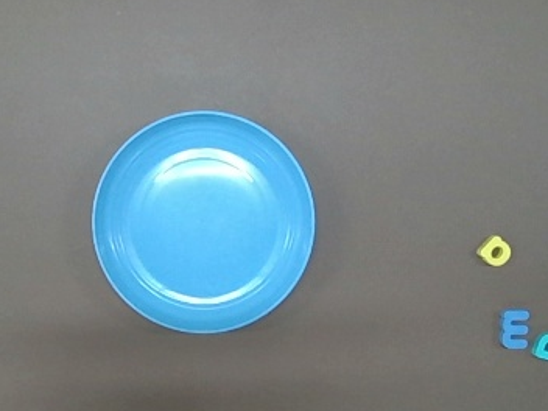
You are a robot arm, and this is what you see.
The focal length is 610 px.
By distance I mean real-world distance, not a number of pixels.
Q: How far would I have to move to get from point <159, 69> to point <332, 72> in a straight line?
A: Around 15.7 centimetres.
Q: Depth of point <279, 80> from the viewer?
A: Around 56.4 centimetres.
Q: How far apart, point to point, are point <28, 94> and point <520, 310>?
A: Around 50.2 centimetres.
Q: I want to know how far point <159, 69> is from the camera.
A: Around 55.0 centimetres.
